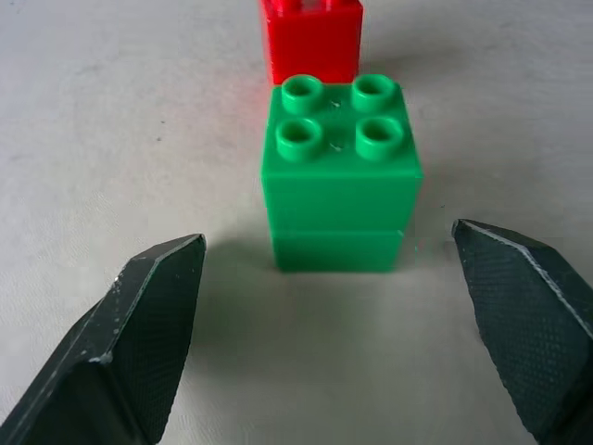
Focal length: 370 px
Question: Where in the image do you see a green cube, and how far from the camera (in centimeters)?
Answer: column 339, row 184, 7 centimeters

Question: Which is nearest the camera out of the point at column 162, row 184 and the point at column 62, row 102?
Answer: The point at column 162, row 184.

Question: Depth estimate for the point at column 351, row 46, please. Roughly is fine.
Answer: 12 centimeters.

